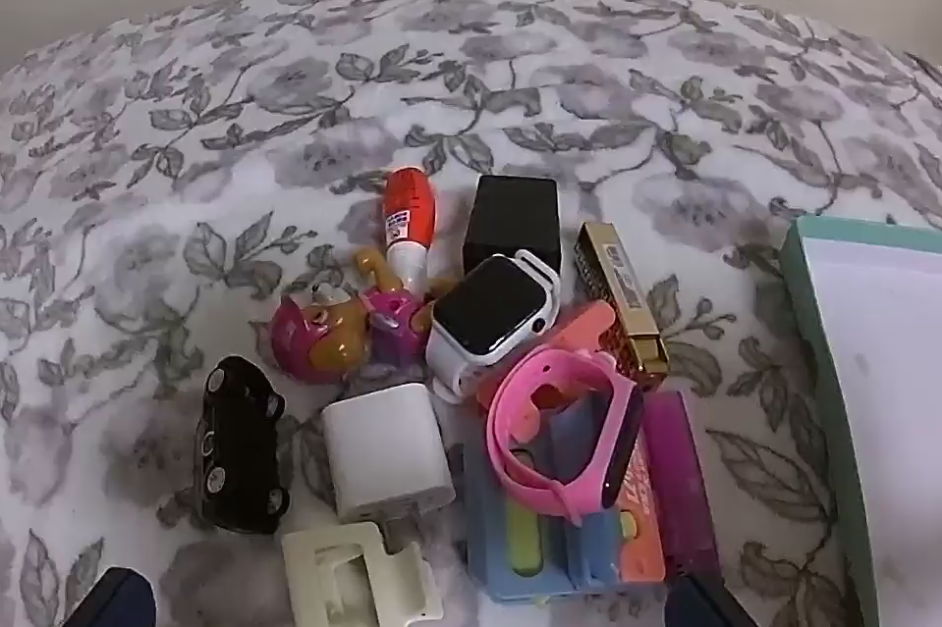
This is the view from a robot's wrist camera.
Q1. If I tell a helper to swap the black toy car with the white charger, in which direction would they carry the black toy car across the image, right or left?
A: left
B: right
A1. B

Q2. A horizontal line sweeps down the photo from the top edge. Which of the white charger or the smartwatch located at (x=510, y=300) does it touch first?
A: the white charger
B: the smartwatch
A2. B

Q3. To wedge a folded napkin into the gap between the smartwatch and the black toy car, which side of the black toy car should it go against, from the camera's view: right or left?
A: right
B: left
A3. A

